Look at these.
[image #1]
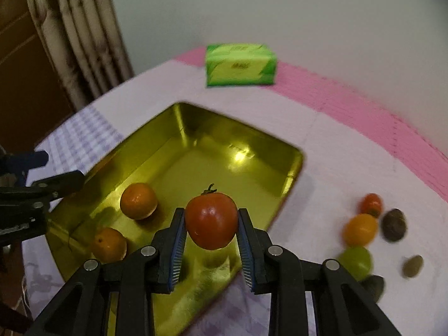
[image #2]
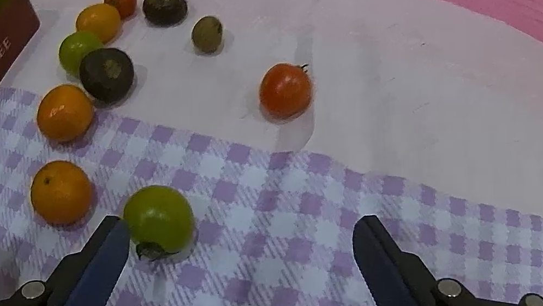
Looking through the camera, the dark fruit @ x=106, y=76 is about 8.2 inches away.
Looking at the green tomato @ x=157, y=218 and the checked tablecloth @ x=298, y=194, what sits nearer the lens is the green tomato.
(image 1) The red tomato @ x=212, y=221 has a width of 1.2 inches.
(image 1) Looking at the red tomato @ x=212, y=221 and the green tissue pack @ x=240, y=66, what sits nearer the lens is the red tomato.
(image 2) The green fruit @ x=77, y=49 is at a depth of 8.6 inches.
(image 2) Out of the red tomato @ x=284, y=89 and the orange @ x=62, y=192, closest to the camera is the orange.
